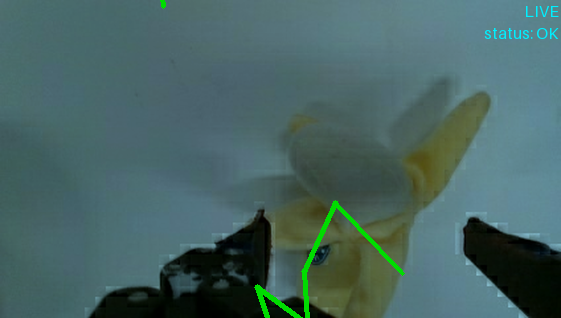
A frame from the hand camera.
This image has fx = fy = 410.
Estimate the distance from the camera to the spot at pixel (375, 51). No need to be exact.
I'd say 8 inches.
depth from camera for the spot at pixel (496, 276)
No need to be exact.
Roughly 6 inches.
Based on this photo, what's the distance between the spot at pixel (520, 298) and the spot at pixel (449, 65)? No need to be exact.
Estimated: 5 inches.
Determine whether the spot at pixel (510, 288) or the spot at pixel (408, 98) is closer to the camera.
Should be the spot at pixel (510, 288).
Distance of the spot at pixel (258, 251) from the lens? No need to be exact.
Maybe 5 inches.
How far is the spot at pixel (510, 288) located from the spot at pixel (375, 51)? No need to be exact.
Around 5 inches, point to point.
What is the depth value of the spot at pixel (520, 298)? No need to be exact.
Roughly 5 inches.
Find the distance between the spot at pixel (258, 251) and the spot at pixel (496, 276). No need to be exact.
It's about 3 inches.
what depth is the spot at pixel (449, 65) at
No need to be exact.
The depth is 8 inches.
